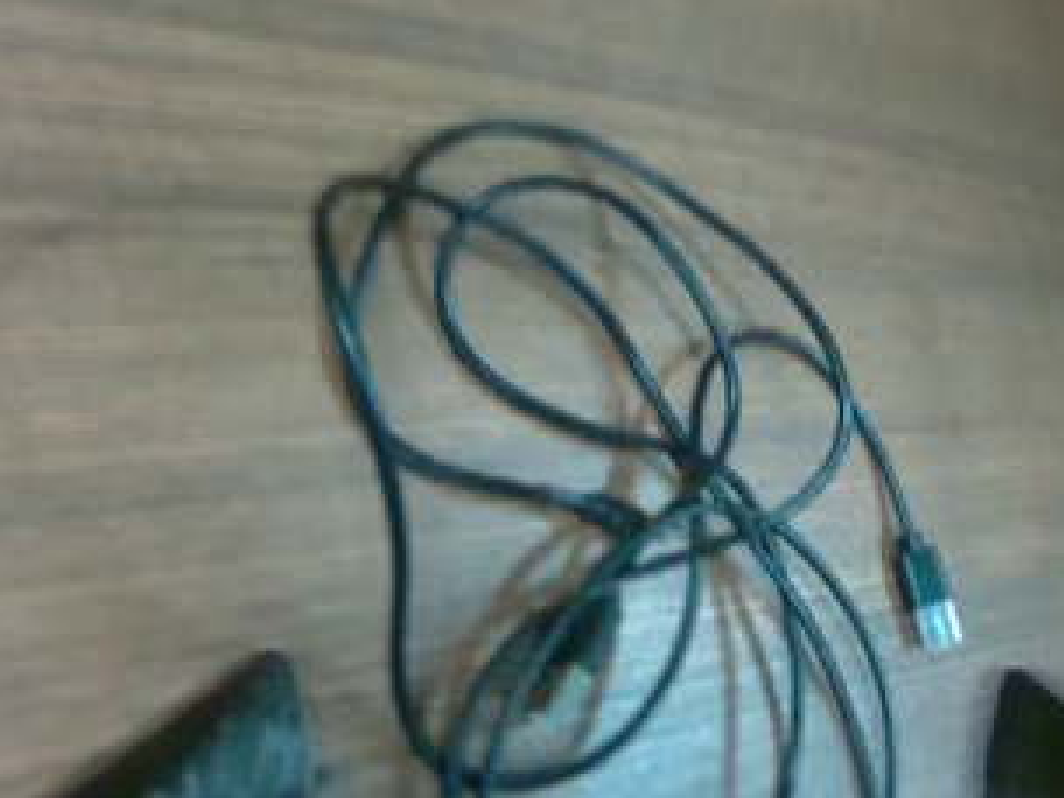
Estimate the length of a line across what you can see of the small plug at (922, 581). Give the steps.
Physical span ≈ 3.6 cm
Opposite edges: (909, 540), (945, 649)
Apparent span = √((945 − 909)² + (649 − 540)²) = 115 px
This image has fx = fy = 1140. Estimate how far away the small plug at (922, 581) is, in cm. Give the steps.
Distance from the camera = focal length × physical span ÷ apparent span = 1140 × 3.6 ÷ 115 = 35.7 cm
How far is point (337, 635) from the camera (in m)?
0.23
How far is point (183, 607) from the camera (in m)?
0.21
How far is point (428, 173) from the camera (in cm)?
27.3
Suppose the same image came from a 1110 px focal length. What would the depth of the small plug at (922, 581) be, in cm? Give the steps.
Distance from the camera = focal length × physical span ÷ apparent span = 1110 × 3.6 ÷ 115 = 34.7 cm
